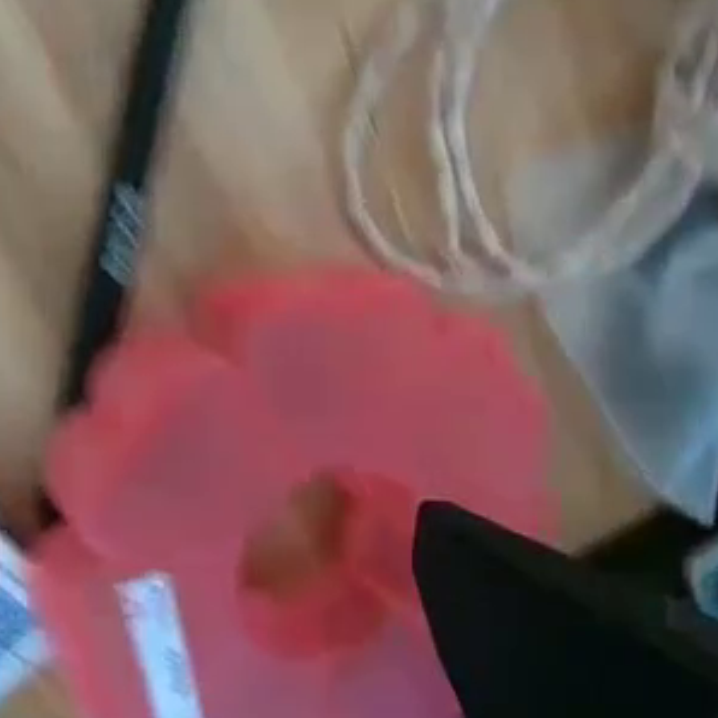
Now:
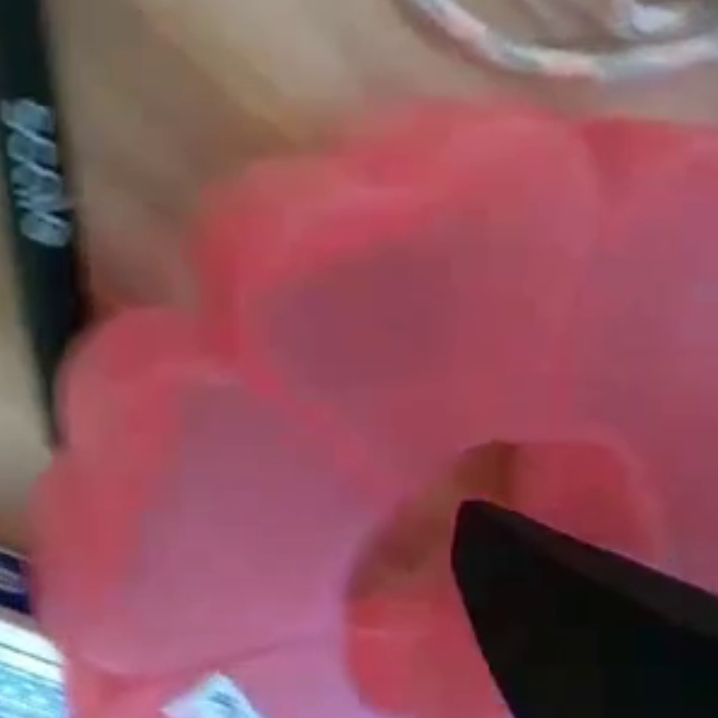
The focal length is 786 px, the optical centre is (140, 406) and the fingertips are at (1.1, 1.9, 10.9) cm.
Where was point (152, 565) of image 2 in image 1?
[148, 474]
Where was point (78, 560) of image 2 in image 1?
[98, 464]
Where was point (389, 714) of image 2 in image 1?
[256, 642]
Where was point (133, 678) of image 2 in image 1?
[102, 556]
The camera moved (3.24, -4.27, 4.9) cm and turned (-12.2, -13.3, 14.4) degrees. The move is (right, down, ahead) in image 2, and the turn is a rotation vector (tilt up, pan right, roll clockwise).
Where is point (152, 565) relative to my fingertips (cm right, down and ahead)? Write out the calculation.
Match in image 1: (148, 474)
Lens distortion: small
With the camera's turn undone = (148, 474) rotated by (12.2, 13.3, -14.4) degrees = (329, 279)
Shift in y = 279 − 565 = -286 px
Pixels from centre = 279 − 406 = -127 px
Depth = (focal length × move down − pixels from centre × move ahead) / shift = (786 × (-4.27) − (-127) × 4.9) / (-286) = (-3356.22 − (-622.3)) / (-286) = -2733.92 / (-286) = 9.6 cm
Right of the camera = (x − centre x) × depth / focal length = (152 − 140) × 9.6 / 786 = 0.1 cm
Down from the camera = (y − centre y) × depth / focal length = (565 − 406) × 9.6 / 786 = 1.9 cm
From the fingertips = (right, down, depth) − fingertips = (0.1, 1.9, 9.6) − (1.1, 1.9, 10.9) = (-1.0, 0.0, -1.3) cm
Between the fingers? yes
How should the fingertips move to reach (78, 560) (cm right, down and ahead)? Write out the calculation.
Match in image 1: (98, 464)
Lens distortion: small
With the camera's turn undone = (98, 464) rotated by (12.2, 13.3, -14.4) degrees = (276, 282)
Shift in y = 282 − 560 = -278 px
Pixels from centre = 282 − 406 = -124 px
Depth = (focal length × move down − pixels from centre × move ahead) / shift = (786 × (-4.27) − (-124) × 4.9) / (-278) = (-3356.22 − (-607.6)) / (-278) = -2748.62 / (-278) = 9.9 cm
Right of the camera = (x − centre x) × depth / focal length = (78 − 140) × 9.9 / 786 = -0.8 cm
Down from the camera = (y − centre y) × depth / focal length = (560 − 406) × 9.9 / 786 = 1.9 cm
From the fingertips = (right, down, depth) − fingertips = (-0.8, 1.9, 9.9) − (1.1, 1.9, 10.9) = (-1.9, 0.0, -1.0) cm
Between the fingers? yes
